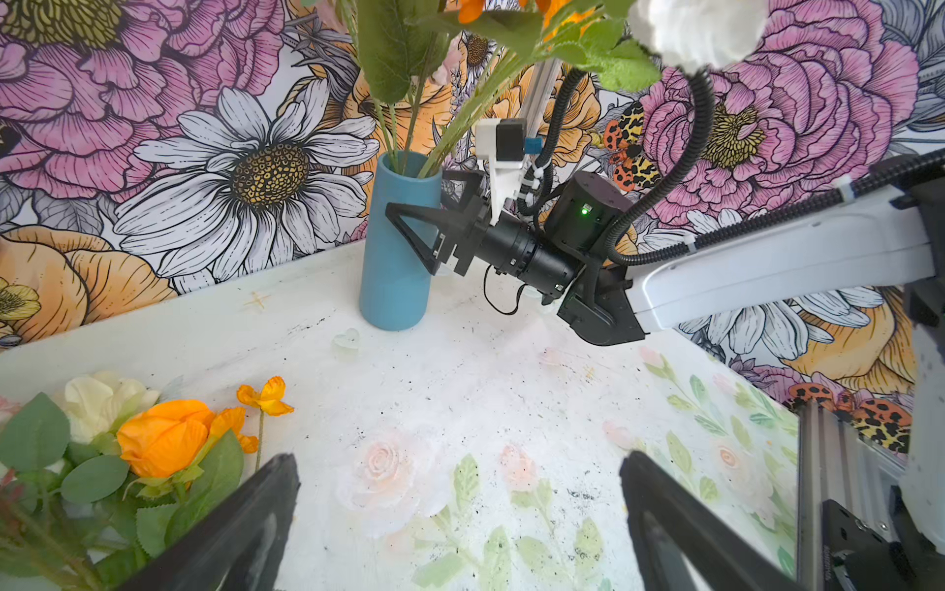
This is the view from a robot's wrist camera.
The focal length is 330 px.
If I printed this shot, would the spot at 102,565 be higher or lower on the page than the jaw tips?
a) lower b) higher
a
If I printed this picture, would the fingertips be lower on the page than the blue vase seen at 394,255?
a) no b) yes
b
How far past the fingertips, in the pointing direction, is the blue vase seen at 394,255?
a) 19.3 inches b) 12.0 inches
b
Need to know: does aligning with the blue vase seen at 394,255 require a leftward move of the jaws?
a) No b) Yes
b
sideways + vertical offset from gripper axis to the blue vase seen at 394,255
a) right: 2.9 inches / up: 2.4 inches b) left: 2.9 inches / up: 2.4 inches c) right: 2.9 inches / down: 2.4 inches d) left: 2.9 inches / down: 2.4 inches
d
